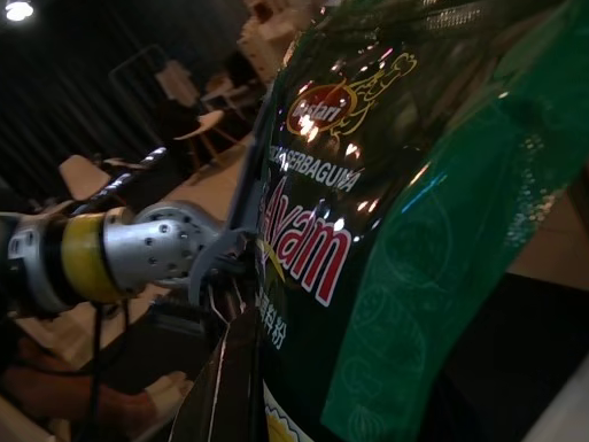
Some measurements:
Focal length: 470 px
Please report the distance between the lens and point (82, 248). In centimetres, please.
28.0 centimetres

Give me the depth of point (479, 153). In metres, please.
0.057 metres

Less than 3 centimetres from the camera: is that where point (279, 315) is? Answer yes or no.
No

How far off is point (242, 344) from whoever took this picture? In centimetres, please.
7.9 centimetres

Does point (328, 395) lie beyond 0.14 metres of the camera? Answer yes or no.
No

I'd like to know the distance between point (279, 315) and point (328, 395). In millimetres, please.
14 millimetres

